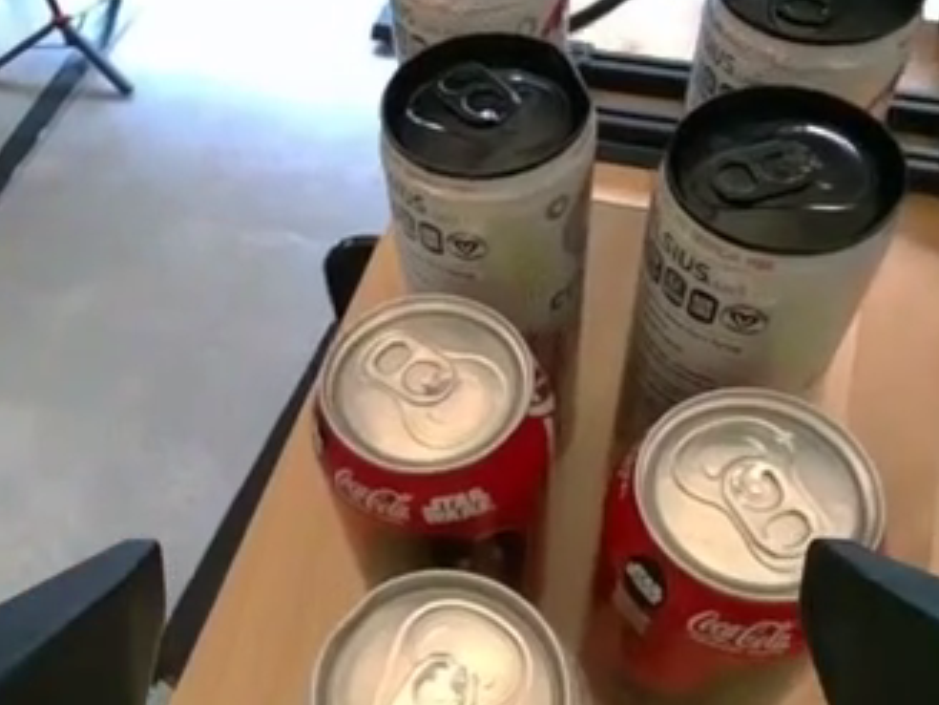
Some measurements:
<question>Report fingertip-to-red Coca-Cola can at 430,396 range. Give it in m. No need to be exact. Reply in plain English.</question>
<answer>Close to 0.12 meters.</answer>
